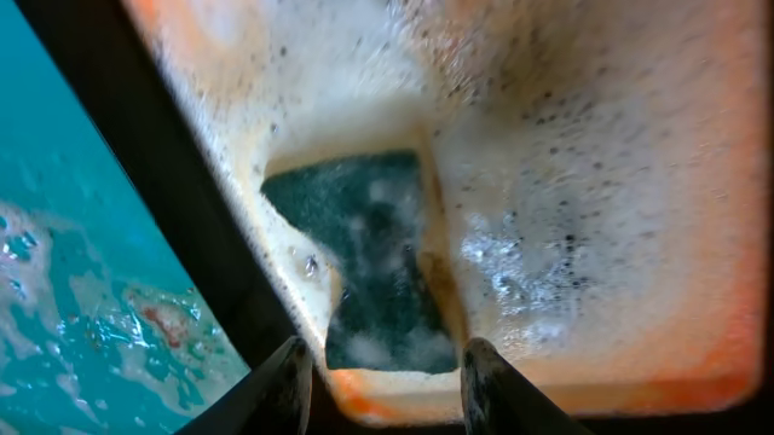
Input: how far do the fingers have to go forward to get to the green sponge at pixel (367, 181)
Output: That'd be 4.1 cm.
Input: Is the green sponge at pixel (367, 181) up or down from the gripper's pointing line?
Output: Shift up.
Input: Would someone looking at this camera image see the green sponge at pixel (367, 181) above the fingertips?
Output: Yes.
